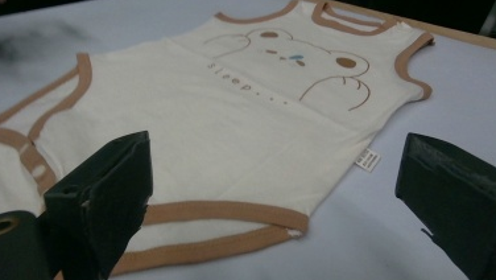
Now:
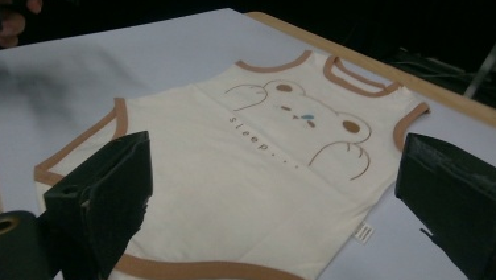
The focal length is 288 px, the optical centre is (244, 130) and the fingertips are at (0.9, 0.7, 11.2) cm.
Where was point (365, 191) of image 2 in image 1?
[367, 119]
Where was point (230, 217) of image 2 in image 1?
[206, 156]
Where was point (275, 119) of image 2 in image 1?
[259, 62]
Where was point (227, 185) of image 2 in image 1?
[204, 125]
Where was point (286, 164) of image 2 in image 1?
[274, 101]
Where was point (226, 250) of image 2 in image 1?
[200, 189]
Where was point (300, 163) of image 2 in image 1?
[289, 99]
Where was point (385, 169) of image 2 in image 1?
[389, 97]
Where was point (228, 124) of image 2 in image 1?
[206, 70]
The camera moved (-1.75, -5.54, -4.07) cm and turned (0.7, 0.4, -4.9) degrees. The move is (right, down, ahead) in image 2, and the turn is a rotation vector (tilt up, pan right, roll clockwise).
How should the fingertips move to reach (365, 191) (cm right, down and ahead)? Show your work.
In image 1: (367, 119)
Lens distortion: small
With the camera's turn undone = (367, 119) rotated by (-0.7, -0.4, 4.9) degrees = (365, 133)
Disparity in y = 133 - 191 = -58 px
Pixels from centre = 133 - 130 = 3 px
Depth = (focal length · move down - pixels from centre · move ahead) / disparity = (288 · (-5.54) - 3 · (-4.07)) / (-58) = (-1595.52 - (-12.21)) / (-58) = -1583.31 / (-58) = 27.3 cm
Right of the camera = (x - centre x) · depth / focal length = (365 - 244) · 27.3 / 288 = 11.5 cm
Down from the camera = (y - centre y) · depth / focal length = (191 - 130) · 27.3 / 288 = 5.8 cm
Offset = (right, down, depth) - fingertips = (11.5, 5.8, 27.3) - (0.9, 0.7, 11.2) = (10.6, 5.1, 16.1) cm
Between the fingers? no
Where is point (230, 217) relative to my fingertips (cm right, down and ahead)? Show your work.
In image 1: (206, 156)
Lens distortion: small
With the camera's turn undone = (206, 156) rotated by (-0.7, -0.4, 4.9) degrees = (202, 156)
Disparity in y = 156 - 217 = -61 px
Pixels from centre = 156 - 130 = 26 px
Depth = (focal length · move down - pixels from centre · move ahead) / disparity = (288 · (-5.54) - 26 · (-4.07)) / (-61) = (-1595.52 - (-105.82)) / (-61) = -1489.7 / (-61) = 24.4 cm
Right of the camera = (x - centre x) · depth / focal length = (230 - 244) · 24.4 / 288 = -1.2 cm
Down from the camera = (y - centre y) · depth / focal length = (217 - 130) · 24.4 / 288 = 7.4 cm
Offset = (right, down, depth) - fingertips = (-1.2, 7.4, 24.4) - (0.9, 0.7, 11.2) = (-2.1, 6.7, 13.2) cm
Between the fingers? no
